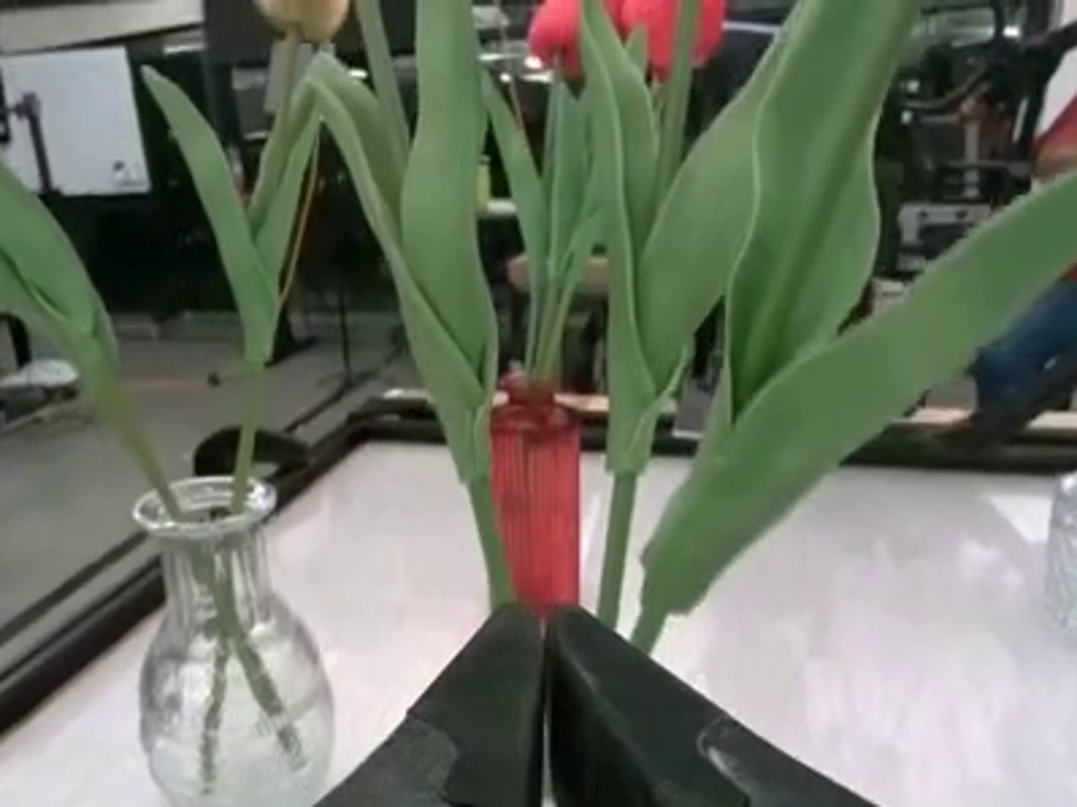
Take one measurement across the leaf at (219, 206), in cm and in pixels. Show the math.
True size ~ 9.1 cm
Endpoints: (176, 86), (270, 345)
Size in pixels = sqrt((270 - 176)**2 + (345 - 86)**2) = 276 px
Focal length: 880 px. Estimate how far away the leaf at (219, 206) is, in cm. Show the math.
Distance from the camera = focal length * true size / size in pixels = 880 * 9.1 / 276 = 29.0 cm
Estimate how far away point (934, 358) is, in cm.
11.9
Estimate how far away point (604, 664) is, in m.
0.087
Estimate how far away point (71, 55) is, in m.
5.193
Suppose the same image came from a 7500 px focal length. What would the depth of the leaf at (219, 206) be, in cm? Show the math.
Distance from the camera = focal length * true size / size in pixels = 7500 * 9.1 / 276 = 247.3 cm
